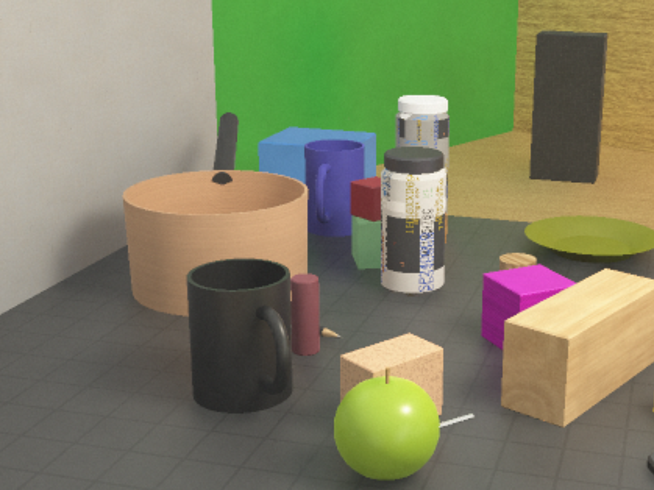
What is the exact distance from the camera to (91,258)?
1.07 m

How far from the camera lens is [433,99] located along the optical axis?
116.2cm

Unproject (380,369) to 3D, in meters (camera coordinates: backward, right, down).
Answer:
(-0.683, 0.036, 0.083)

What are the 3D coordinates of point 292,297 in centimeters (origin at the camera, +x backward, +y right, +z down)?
(-82.7, -2.7, 4.2)

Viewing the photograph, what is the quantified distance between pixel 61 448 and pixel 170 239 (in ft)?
0.83

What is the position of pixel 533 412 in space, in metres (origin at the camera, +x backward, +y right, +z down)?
(-0.719, 0.148, 0.121)

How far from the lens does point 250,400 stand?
74.1cm

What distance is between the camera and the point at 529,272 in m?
0.85

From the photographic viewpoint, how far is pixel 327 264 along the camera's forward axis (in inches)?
41.78

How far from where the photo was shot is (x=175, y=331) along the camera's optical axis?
894 mm

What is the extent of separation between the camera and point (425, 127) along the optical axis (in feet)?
3.75

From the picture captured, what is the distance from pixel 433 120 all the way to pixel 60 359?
0.50m

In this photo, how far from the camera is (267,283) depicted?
2.566 ft

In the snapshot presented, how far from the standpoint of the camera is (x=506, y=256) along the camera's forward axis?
3.240 ft
